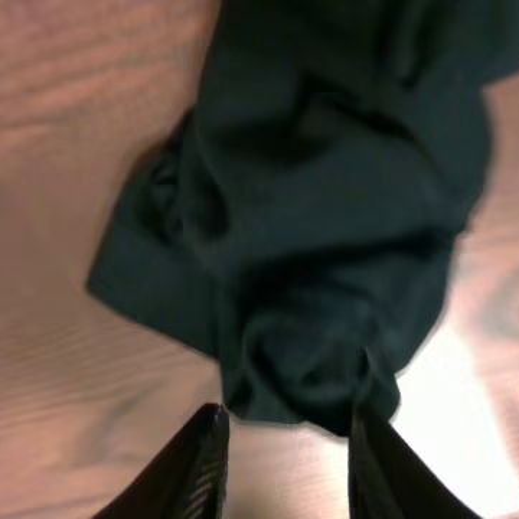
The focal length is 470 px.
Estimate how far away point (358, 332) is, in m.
0.267
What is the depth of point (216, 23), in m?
0.263
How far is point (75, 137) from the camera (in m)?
0.288
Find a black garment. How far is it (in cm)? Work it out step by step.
Pixel: (290, 221)
Edges: (215, 36), (469, 215)
Apparent size = sqrt((469 - 215)^2 + (215 - 36)^2) = 311 px
Physical size: about 17.8 cm
Depth = focal length * physical size / apparent size = 470 * 17.8 / 311 = 26.9 cm
